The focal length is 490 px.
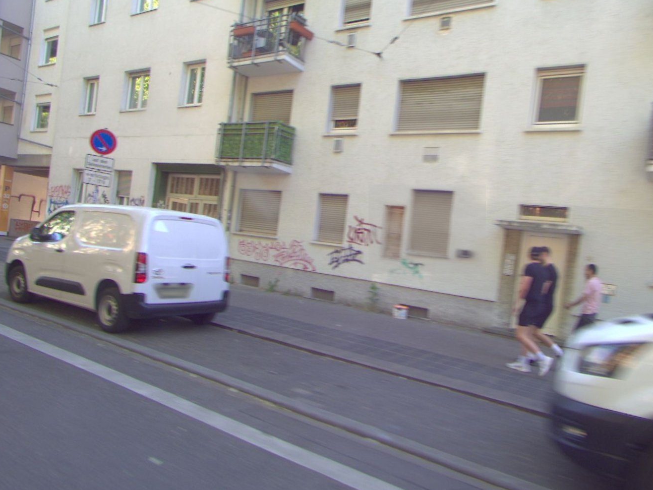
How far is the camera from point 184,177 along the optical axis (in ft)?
56.1

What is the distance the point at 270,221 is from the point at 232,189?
167 centimetres

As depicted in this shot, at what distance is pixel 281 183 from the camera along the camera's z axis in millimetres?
13878

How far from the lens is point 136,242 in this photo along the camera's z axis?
708cm

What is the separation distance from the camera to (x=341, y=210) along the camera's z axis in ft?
41.7

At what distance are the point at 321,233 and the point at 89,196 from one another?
10796 millimetres

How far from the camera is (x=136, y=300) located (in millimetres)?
6956

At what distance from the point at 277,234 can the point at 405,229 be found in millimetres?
3906

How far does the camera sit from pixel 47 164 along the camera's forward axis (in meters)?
21.8

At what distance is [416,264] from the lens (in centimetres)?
1117

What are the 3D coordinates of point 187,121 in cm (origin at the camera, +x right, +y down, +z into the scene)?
(-439, -377, 1616)

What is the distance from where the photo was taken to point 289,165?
13.6 metres

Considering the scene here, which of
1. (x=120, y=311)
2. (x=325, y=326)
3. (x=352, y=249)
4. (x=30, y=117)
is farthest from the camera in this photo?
(x=30, y=117)

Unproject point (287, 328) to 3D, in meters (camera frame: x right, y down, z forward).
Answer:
(-0.68, 1.42, 8.69)

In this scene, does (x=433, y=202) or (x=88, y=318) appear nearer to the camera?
(x=88, y=318)

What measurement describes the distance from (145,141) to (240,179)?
15.4 ft

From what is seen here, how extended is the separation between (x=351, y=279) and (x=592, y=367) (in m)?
8.86

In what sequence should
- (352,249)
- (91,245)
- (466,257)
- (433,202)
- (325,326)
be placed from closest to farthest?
(91,245)
(325,326)
(466,257)
(433,202)
(352,249)

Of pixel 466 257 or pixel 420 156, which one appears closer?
pixel 466 257

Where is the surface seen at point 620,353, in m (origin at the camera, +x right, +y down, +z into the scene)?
(2.04, 0.72, 3.21)

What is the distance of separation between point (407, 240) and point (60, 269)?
7.01 m

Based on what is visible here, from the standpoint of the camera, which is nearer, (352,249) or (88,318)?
(88,318)

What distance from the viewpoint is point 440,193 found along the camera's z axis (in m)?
10.9
